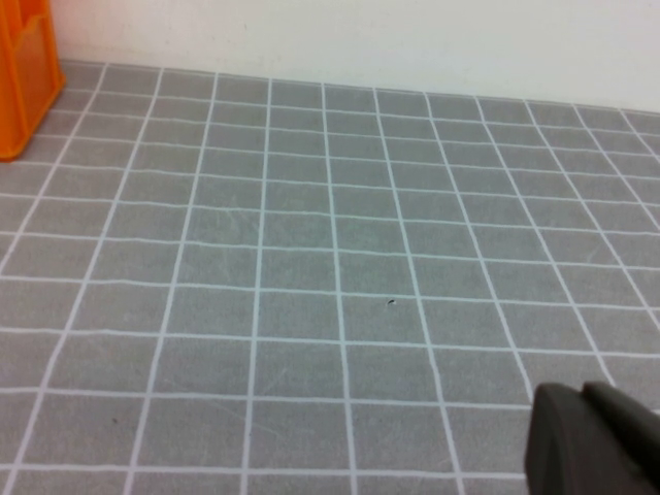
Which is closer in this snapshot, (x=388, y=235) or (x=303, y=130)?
(x=388, y=235)

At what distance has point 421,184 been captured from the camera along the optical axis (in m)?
0.46

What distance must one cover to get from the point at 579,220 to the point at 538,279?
83 millimetres

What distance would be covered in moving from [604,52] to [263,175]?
13.24 inches

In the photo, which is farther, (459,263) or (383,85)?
(383,85)

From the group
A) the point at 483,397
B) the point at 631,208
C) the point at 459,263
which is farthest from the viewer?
the point at 631,208

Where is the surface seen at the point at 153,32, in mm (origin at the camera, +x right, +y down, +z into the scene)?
(-148, -194, 535)

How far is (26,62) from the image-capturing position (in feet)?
1.41

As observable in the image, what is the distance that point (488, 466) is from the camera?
11.53 inches

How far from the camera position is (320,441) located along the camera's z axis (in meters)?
0.29

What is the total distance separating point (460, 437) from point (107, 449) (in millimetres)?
162

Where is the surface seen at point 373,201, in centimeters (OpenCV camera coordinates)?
(3.2, -4.2, 43.9)

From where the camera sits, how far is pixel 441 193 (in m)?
0.46

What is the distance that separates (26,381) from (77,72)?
1.048 ft

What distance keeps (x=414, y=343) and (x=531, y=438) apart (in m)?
0.23

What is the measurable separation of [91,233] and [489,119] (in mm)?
348

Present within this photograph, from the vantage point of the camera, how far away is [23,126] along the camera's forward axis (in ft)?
1.41

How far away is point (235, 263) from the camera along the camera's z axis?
0.37 metres

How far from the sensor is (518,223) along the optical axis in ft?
1.44

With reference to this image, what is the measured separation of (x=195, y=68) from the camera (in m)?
0.56

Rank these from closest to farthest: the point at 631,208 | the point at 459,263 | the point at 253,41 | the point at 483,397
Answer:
the point at 483,397 < the point at 459,263 < the point at 631,208 < the point at 253,41

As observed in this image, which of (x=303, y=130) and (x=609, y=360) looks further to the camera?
(x=303, y=130)

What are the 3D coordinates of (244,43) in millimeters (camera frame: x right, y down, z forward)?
(-72, -188, 543)
